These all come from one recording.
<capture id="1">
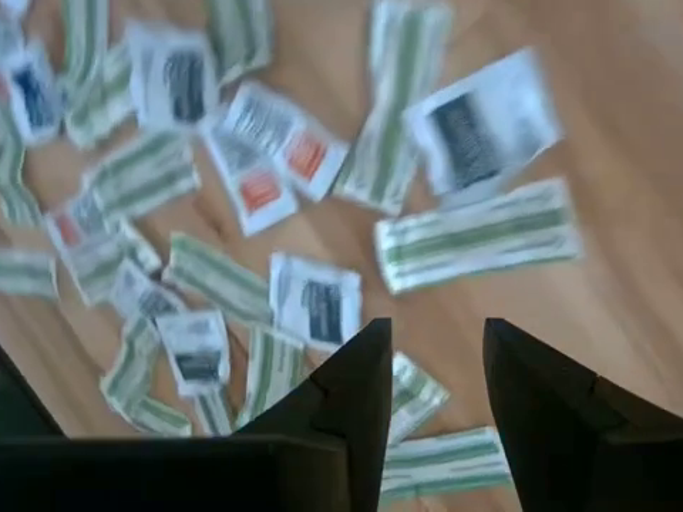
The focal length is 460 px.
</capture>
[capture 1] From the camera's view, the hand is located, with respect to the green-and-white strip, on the left.
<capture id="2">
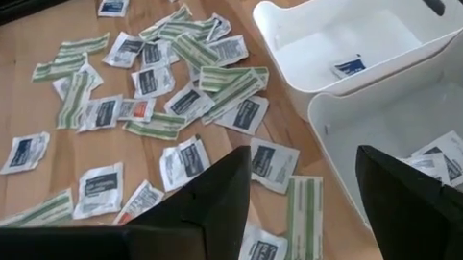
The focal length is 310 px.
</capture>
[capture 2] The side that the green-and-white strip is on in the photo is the right.
